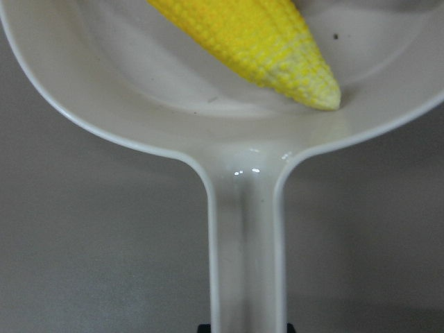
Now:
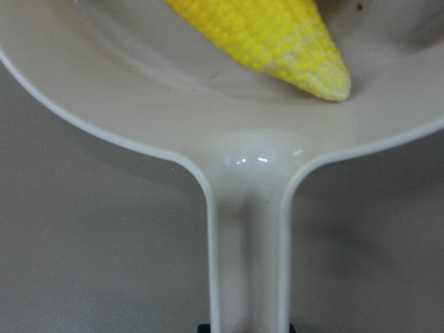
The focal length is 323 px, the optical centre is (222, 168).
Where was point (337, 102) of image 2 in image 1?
moved
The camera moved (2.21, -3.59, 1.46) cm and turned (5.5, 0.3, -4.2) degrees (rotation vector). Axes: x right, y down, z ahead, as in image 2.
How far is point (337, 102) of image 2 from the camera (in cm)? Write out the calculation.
Match in image 1: it moved, so can't triangulate
Estimated depth ≈ 14.7 cm
